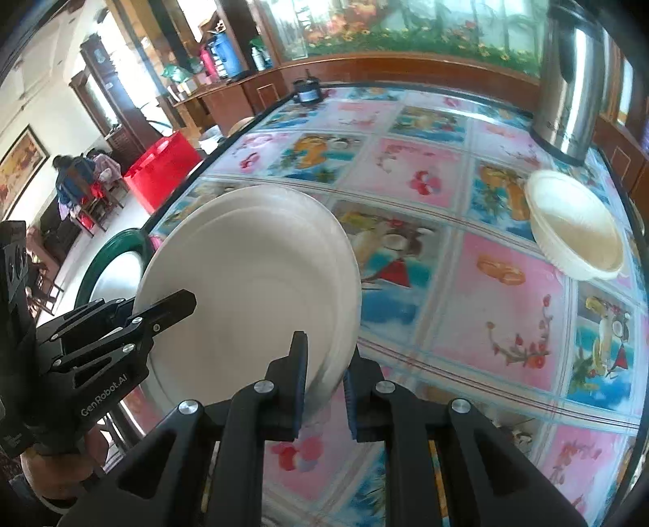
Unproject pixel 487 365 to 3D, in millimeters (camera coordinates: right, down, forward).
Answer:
(127, 70, 152)

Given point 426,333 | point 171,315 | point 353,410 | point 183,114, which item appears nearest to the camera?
point 353,410

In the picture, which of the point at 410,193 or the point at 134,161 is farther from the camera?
the point at 134,161

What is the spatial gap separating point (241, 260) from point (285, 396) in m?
0.112

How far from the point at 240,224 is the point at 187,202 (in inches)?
11.38

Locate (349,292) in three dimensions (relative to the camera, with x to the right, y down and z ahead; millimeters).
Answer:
(11, 7, 101)

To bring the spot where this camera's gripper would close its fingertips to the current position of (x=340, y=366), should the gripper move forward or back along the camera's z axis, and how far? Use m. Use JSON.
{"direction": "back", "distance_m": 0.038}

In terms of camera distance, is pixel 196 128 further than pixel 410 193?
Yes

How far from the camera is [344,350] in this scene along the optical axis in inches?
3.64

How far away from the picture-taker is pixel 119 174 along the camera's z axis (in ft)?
7.489

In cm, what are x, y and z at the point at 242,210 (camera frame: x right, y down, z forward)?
(-5.1, -4.1, 15.1)

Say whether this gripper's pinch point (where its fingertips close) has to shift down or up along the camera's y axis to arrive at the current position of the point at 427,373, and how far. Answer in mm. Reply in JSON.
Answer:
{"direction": "down", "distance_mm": 37}

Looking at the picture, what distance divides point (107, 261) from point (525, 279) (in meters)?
0.470

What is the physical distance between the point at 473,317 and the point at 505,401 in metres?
0.076

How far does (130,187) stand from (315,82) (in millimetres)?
605

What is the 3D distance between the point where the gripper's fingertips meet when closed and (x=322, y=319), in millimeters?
19

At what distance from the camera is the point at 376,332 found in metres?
0.190

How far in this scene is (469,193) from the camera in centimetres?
23.8

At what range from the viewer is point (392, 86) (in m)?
0.437

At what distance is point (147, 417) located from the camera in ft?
0.603

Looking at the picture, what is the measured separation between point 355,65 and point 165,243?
125.7 centimetres

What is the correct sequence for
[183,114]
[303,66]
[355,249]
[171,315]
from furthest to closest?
1. [183,114]
2. [303,66]
3. [355,249]
4. [171,315]

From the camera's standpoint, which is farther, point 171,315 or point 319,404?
point 171,315

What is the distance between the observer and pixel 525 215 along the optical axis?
20.6cm

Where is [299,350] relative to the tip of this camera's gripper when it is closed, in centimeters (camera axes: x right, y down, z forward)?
(-1.0, -0.5, -3.0)

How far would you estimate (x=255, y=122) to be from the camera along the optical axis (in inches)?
18.80

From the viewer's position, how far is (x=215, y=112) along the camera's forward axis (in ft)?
4.319
